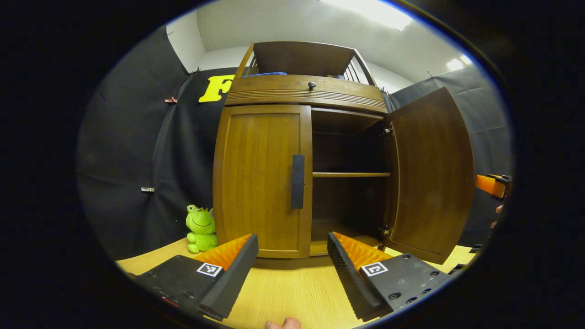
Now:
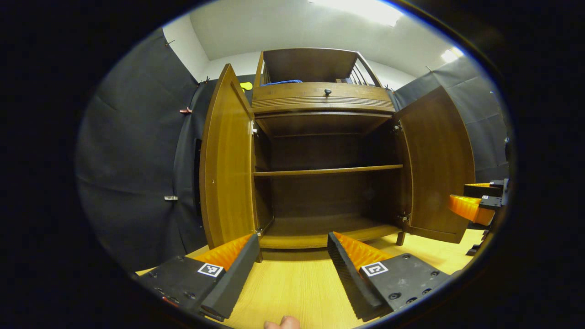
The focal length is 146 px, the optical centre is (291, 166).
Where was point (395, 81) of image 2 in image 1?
[392, 84]
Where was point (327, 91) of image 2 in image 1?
[311, 85]
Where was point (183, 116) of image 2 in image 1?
[167, 106]
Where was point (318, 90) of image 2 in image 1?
[302, 83]
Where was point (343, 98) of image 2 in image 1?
[328, 94]
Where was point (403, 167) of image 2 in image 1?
[390, 176]
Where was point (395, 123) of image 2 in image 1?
[386, 125]
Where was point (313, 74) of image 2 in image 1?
[304, 69]
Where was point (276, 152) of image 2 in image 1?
hidden
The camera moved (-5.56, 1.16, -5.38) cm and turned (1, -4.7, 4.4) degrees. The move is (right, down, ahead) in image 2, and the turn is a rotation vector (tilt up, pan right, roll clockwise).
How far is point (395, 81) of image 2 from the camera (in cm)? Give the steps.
Match in image 1: (392, 84)
Lens distortion: too large to triangulate
Depth ≈ 115.1 cm
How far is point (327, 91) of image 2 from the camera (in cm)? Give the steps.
Match in image 1: (311, 85)
Lens distortion: too large to triangulate
Depth ≈ 45.7 cm
